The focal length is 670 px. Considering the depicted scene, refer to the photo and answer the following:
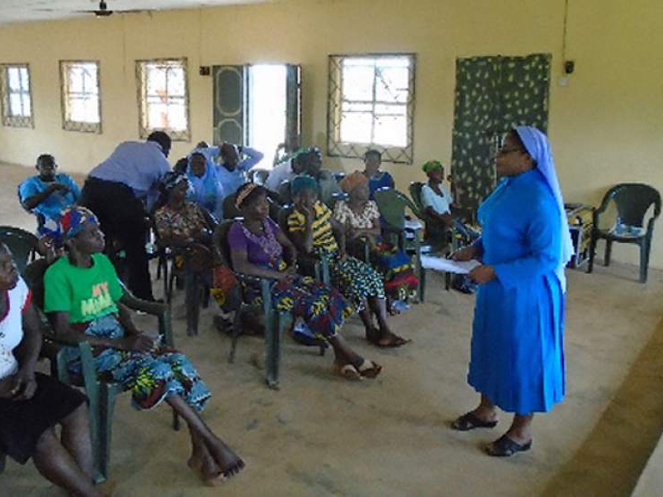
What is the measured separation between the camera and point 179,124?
1002cm

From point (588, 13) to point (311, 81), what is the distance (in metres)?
3.32

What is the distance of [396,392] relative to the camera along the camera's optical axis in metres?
3.37

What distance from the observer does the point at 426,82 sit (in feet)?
24.0

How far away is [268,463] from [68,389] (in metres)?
0.86

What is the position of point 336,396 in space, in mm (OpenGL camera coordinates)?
(22, -734, -3313)

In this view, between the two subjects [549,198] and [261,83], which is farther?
[261,83]

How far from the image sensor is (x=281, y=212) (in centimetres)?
402

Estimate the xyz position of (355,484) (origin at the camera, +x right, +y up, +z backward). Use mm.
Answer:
(94, -910, -2569)

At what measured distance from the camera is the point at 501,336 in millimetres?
2682

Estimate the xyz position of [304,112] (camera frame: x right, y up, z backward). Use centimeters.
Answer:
(-34, 170, -833)

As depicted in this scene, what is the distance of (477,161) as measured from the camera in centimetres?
708

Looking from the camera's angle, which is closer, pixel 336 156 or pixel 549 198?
pixel 549 198

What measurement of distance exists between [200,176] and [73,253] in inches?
102

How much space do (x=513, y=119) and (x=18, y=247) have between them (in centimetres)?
494

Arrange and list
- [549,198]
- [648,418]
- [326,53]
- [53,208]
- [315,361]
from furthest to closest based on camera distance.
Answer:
[326,53], [53,208], [315,361], [648,418], [549,198]

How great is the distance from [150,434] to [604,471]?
74.9 inches

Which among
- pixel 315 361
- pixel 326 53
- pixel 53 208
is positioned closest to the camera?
pixel 315 361

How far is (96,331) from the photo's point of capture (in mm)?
2701

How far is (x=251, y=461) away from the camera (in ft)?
8.89

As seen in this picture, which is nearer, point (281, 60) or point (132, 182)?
point (132, 182)

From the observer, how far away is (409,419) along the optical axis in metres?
3.09

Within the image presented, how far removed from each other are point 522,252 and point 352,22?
5761mm
